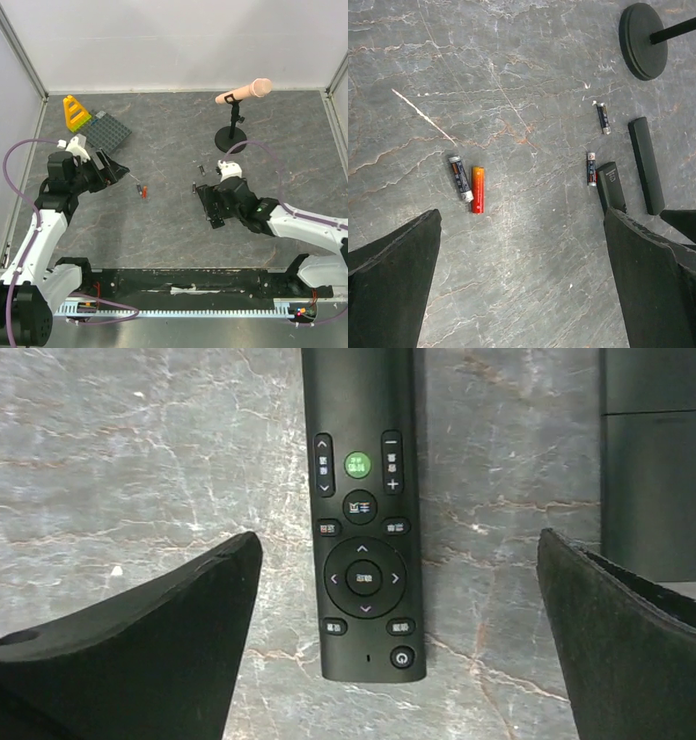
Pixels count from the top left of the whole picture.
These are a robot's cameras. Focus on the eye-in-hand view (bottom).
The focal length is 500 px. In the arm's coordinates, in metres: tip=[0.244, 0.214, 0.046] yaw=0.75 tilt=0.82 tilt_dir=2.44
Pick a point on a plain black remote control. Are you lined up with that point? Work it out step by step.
Plain black remote control: pixel (665, 379)
Going straight down, the gripper lands at: (407, 529)
Gap right in the image ≈ 0.084 m
Gap up in the image ≈ 0.049 m
Image right, in the arm's axes = (cos(yaw), sin(yaw)) = (cos(0.75), sin(0.75)) = (0.732, 0.682)
Image up, in the arm's axes = (-sin(yaw), cos(yaw)) = (-0.682, 0.732)
Move = gap right × image right + gap up × image up = 0.084 × (0.732, 0.682) + 0.049 × (-0.682, 0.732) = (0.028, 0.093) m
New position = tip + move = (0.244, 0.214) + (0.028, 0.093) = (0.272, 0.307) m
Distance to move = √(0.028² + 0.093²) = 0.097 m
Lined up (within 0.02 m)? 0.097 ≥ 0.02, so no
